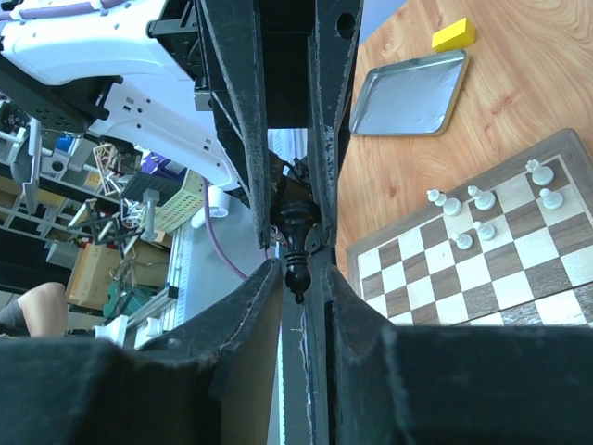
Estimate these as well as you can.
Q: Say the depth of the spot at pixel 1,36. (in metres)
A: approx. 0.360 m
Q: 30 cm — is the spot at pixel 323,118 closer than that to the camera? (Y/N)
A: Y
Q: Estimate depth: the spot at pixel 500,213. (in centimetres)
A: approx. 37.5 cm
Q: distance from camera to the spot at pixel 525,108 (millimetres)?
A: approx. 419 mm
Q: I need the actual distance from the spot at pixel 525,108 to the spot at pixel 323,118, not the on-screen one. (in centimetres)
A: approx. 37.4 cm
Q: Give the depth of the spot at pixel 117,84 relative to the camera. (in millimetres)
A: approx. 454 mm
